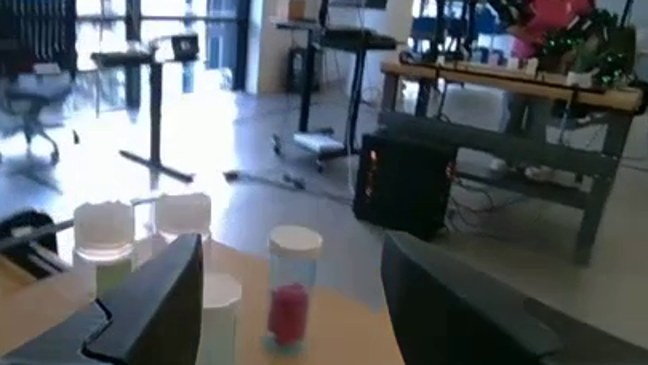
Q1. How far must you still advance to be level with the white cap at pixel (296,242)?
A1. Around 5.0 inches

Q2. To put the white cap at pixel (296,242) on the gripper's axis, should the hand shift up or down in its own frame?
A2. Down

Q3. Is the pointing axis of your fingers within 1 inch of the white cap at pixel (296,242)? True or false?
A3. False

